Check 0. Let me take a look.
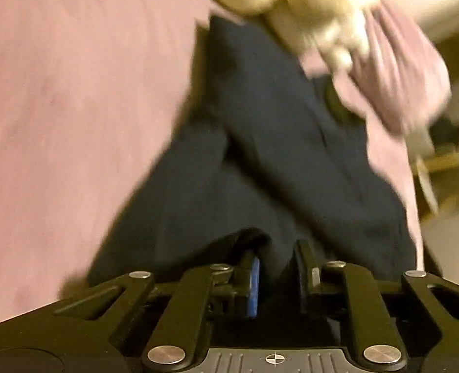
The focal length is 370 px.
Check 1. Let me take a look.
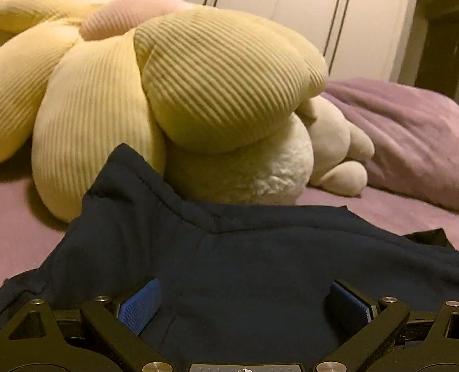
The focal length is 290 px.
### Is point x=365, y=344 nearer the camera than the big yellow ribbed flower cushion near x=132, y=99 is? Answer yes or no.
Yes.

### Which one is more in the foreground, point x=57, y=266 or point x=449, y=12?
I'd say point x=57, y=266.

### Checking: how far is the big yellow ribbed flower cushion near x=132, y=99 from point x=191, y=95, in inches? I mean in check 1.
About 2.3 in apart.

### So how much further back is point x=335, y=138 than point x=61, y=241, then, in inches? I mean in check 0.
10.5 in farther.

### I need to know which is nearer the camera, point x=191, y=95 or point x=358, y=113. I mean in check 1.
It's point x=191, y=95.

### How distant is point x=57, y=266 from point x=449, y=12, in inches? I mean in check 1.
About 156.1 in.

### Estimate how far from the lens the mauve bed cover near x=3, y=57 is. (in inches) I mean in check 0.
Looks like 9.2 in.

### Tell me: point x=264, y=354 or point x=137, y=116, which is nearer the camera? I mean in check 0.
Looks like point x=264, y=354.

